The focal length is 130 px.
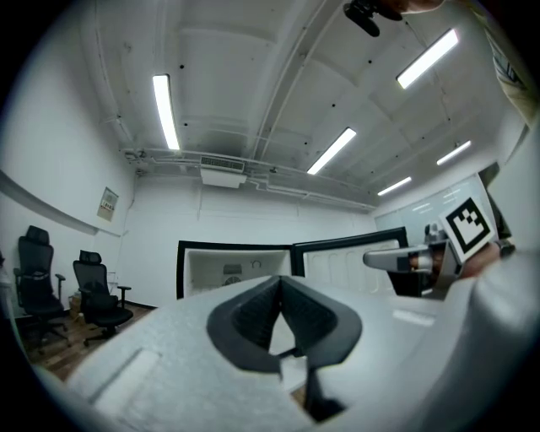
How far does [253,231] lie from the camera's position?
3.051 m

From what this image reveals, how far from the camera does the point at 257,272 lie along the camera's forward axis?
2.068ft

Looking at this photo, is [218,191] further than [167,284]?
Yes

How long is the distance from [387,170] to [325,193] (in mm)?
2485

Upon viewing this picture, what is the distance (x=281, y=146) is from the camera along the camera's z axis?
9.141ft

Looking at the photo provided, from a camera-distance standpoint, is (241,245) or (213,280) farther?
(213,280)

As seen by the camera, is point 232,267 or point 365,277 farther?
point 232,267

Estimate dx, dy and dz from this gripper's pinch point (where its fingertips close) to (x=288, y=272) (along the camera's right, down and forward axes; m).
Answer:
(0.056, 0.179, 0.373)

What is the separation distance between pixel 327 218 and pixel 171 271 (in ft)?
14.643

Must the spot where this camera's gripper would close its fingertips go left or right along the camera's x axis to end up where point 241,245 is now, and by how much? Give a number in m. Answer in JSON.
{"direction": "left", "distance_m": 0.118}

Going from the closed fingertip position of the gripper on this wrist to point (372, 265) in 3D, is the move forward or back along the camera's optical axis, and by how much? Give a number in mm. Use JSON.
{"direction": "forward", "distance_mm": 40}

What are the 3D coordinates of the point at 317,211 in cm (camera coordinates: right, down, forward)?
(141.8, -12.6, 391.7)

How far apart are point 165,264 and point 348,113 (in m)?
4.859

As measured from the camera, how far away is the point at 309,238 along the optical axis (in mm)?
3536

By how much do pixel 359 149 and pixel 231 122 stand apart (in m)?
3.110

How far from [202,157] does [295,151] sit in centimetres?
213.4

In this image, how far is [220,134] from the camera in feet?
7.332

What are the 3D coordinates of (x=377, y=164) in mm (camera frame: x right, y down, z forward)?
(3270, -1580, 3177)

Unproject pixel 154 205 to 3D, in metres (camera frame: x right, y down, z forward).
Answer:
(-2.794, -0.234, 2.373)

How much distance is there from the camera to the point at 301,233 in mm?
3495

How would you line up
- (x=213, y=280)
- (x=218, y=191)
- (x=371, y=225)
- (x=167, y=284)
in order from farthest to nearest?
(x=371, y=225) > (x=218, y=191) > (x=167, y=284) > (x=213, y=280)

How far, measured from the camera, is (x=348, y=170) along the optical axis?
3.542m

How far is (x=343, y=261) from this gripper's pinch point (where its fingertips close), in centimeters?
39.0

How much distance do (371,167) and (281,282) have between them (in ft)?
15.612

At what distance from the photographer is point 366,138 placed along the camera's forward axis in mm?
2385

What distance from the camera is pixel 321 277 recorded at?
1.362 ft

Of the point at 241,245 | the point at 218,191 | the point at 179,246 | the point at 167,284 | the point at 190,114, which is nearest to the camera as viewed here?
the point at 179,246
